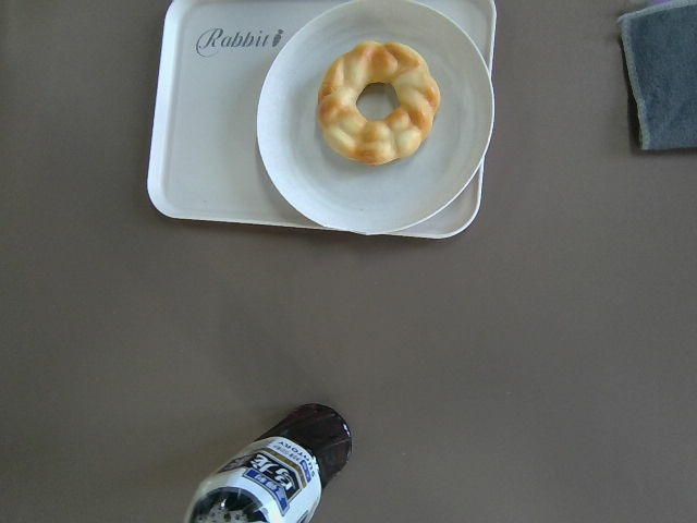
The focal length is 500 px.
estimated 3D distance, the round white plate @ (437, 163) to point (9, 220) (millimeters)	441
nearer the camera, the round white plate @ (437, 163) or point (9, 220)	round white plate @ (437, 163)
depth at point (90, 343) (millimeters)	495
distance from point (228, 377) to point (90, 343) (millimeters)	148
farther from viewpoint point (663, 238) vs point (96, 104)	point (96, 104)
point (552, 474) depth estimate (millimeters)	402
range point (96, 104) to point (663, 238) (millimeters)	534
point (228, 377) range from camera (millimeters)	463
